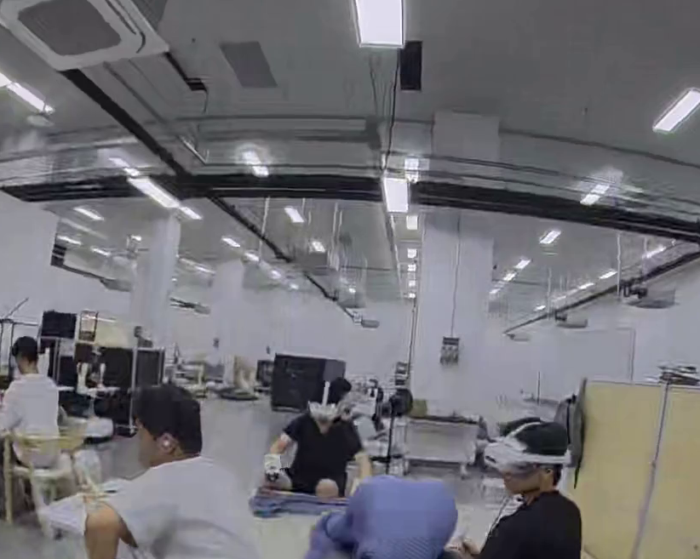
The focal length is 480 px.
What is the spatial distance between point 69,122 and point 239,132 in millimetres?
3445

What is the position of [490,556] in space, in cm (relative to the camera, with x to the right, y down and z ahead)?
(42.3, 85.2, 127.6)

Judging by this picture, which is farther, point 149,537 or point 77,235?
point 77,235

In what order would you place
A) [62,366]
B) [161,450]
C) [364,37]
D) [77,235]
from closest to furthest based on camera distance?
[161,450]
[364,37]
[62,366]
[77,235]

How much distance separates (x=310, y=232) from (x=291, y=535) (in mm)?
6672

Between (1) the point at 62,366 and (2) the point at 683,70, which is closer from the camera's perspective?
(2) the point at 683,70

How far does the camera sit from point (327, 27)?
17.547 ft

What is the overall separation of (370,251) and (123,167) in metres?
4.280

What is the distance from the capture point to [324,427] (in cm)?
314.6

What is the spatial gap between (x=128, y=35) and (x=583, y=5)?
428.3 centimetres

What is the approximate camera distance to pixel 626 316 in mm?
7860

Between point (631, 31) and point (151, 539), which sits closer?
point (151, 539)

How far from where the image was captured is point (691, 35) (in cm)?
404.8

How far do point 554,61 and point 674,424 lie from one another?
4.971 metres

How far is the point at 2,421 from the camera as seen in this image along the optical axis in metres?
2.670

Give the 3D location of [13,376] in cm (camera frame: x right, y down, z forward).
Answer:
(-374.1, 91.5, 446.1)

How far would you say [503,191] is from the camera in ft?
19.884

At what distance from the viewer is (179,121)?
7.605 meters

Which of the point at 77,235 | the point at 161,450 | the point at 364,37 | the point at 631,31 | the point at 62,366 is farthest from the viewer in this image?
the point at 77,235

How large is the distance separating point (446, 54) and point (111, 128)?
5581mm

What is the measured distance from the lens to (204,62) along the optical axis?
6.312 metres

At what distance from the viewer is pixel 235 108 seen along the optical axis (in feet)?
24.573

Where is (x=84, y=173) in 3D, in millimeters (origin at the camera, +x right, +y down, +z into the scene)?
(-4349, -1840, 7165)
